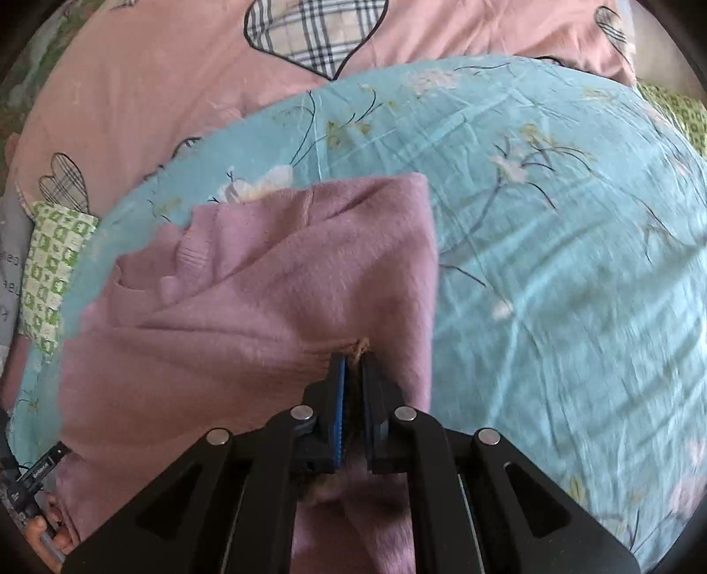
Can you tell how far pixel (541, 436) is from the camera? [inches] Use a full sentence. The estimated depth of pixel (541, 436) from the camera is 3 inches.
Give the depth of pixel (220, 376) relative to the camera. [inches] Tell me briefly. The camera is separated from pixel (220, 376) by 5 inches.
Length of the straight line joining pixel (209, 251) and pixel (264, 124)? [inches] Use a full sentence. Pixel (264, 124) lies at a distance from pixel (209, 251) of about 7 inches.
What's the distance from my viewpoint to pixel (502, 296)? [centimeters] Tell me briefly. Along the camera's viewing axis, pixel (502, 296) is 12 centimeters out.
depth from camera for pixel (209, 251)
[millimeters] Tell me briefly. Pixel (209, 251) has a depth from the camera of 195 millimeters.
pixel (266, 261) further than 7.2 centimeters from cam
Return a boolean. True
